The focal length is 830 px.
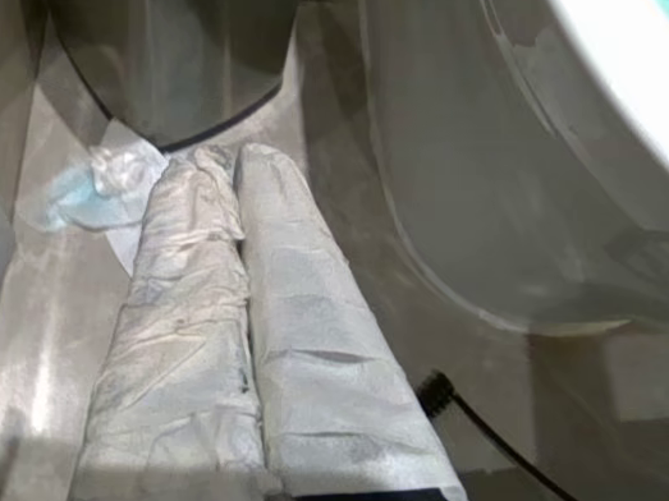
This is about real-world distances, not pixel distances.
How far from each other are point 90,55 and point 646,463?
0.560 meters

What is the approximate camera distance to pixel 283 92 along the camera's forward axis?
31.83 inches

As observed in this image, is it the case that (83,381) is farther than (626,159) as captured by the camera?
Yes

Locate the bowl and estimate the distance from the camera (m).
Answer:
(532, 59), 0.393 m

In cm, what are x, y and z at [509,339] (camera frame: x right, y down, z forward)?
(14.2, 7.5, 75.6)

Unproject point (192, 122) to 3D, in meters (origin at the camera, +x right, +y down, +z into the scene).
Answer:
(-0.126, -0.114, 0.725)

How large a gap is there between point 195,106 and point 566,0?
39.0 centimetres

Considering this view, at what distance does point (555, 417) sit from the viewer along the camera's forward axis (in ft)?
2.420

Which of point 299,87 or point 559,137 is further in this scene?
point 299,87

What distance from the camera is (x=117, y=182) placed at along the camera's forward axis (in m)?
0.738

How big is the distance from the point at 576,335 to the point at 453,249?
0.146 meters

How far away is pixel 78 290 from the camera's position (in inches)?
27.61

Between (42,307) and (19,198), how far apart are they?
109 mm

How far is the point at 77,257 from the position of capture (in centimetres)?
71.3

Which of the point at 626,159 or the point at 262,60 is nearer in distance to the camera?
the point at 626,159

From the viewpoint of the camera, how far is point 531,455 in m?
0.721

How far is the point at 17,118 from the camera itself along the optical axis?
28.32 inches

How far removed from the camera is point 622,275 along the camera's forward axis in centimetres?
45.7
